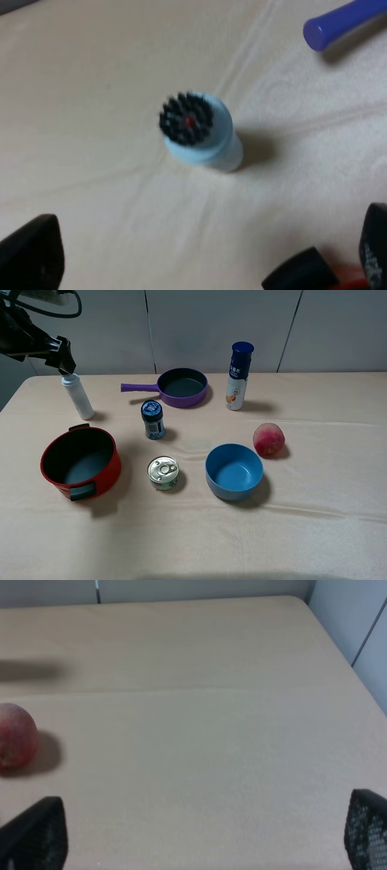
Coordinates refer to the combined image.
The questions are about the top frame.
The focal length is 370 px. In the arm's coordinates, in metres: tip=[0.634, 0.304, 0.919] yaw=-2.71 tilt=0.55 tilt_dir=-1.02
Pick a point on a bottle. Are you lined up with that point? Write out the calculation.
Bottle: pixel (215, 148)
Where the gripper would land: (217, 213)
Gap right in the image ≈ 0.002 m
Gap up in the image ≈ 0.039 m
Image right, in the arm's axes = (cos(yaw), sin(yaw)) = (cos(-2.71), sin(-2.71)) = (-0.908, -0.418)
Image up, in the arm's axes = (-sin(yaw), cos(yaw)) = (0.418, -0.908)
Move = gap right · image right + gap up · image up = 0.002 · (-0.908, -0.418) + 0.039 · (0.418, -0.908) = (0.014, -0.036) m
Goal = tip + move = (0.634, 0.304) + (0.014, -0.036) = (0.648, 0.268) m
Distance to move = √(0.014² + (-0.036)²) = 0.039 m
Lined up (within 0.02 m)? 0.039 ≥ 0.02, so no
